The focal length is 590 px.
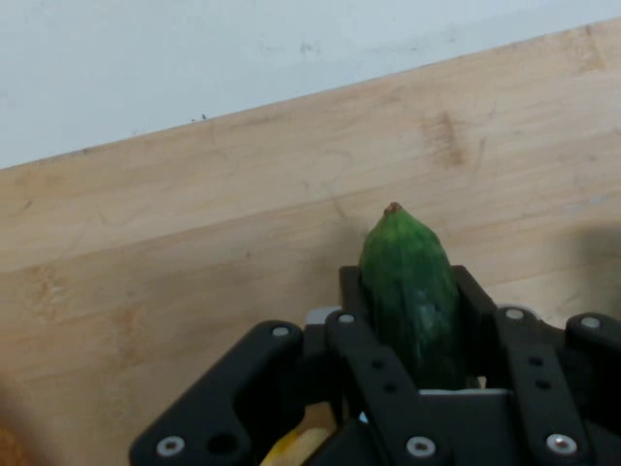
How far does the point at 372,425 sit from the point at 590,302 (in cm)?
14.9

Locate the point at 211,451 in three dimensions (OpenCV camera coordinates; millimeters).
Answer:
(-17, 38, 103)

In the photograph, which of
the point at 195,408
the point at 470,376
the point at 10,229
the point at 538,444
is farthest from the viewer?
the point at 10,229

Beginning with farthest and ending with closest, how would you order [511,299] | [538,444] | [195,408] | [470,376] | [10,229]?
[10,229] → [511,299] → [470,376] → [195,408] → [538,444]

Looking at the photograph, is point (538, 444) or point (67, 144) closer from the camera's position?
point (538, 444)

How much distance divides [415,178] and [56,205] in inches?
5.85

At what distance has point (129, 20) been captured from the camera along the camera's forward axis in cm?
27.2

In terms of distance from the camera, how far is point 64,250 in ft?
0.797

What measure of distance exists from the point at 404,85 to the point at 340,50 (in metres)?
0.038

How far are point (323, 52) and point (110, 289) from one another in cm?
13.6

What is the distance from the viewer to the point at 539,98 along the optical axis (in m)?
0.234

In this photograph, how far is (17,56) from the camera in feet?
0.903

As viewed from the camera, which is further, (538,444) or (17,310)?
(17,310)

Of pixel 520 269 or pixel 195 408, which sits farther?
pixel 520 269

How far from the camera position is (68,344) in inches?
9.29

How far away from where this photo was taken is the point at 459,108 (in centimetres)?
23.7

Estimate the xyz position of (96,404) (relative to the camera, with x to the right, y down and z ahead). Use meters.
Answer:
(-0.083, 0.067, 0.231)

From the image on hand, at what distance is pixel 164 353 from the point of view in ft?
0.759

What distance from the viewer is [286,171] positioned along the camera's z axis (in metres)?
0.240

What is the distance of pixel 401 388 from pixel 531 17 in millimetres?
202

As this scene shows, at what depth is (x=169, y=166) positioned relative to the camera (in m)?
0.245

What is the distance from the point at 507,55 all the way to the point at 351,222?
0.092m

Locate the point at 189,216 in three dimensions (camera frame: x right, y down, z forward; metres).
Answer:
(-0.050, -0.006, 0.240)
